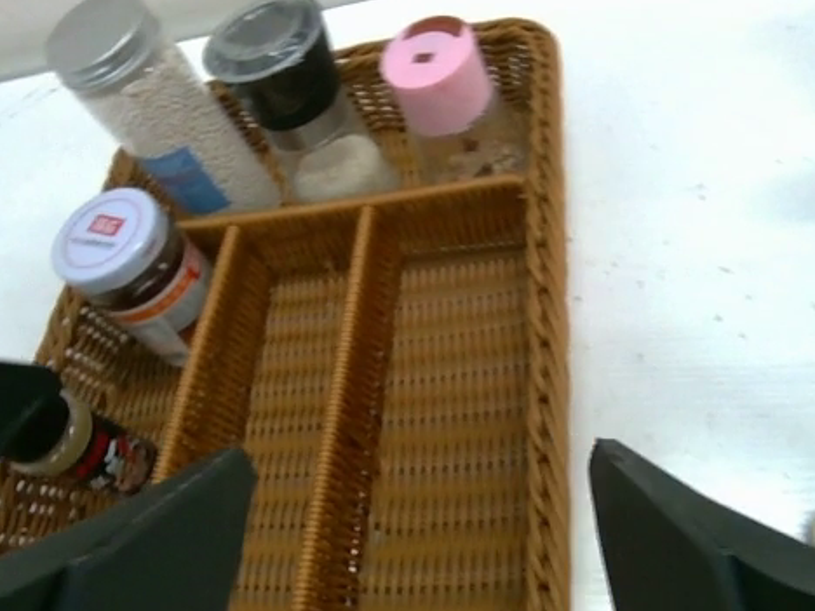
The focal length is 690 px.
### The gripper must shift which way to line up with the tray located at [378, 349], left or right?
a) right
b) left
b

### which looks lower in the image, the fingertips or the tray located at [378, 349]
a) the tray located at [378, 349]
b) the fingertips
b

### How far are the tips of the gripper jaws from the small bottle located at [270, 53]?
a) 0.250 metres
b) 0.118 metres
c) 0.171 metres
a

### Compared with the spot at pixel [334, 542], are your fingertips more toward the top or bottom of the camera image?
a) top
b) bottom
a

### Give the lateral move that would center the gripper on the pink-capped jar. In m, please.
0.017 metres right.

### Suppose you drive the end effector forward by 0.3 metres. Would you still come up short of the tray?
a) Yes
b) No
b

